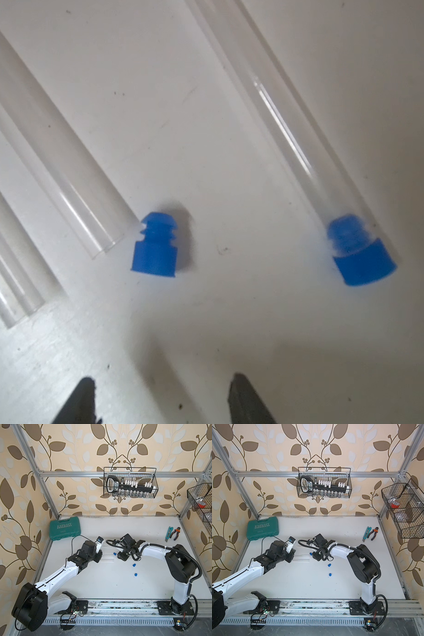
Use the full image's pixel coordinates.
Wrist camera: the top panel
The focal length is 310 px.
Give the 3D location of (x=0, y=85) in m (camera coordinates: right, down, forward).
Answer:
(-0.084, -0.047, 0.110)

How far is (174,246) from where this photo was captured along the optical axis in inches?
4.65

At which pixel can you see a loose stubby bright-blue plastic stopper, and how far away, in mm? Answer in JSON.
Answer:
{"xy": [156, 249], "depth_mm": 107}

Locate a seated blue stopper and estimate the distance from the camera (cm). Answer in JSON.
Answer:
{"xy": [363, 261], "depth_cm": 12.0}

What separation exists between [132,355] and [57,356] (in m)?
0.030

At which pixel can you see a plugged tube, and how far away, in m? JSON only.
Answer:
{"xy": [280, 94], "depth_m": 0.127}

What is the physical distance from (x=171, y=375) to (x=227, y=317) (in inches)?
1.20

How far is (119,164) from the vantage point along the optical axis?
0.116 metres

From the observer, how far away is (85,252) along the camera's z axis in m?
0.113

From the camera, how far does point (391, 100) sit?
0.439 ft

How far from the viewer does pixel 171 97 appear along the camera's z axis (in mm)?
120

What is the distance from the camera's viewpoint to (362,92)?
13.2cm

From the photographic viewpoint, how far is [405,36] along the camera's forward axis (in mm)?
136

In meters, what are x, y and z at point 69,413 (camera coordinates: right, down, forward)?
(-0.036, 0.048, 0.071)

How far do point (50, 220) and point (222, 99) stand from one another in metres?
0.080

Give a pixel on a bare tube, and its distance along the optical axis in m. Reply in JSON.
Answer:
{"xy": [12, 94], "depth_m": 0.111}

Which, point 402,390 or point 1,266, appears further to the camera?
point 402,390

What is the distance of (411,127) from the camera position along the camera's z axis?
13.4 centimetres

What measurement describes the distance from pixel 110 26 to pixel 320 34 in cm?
8.2
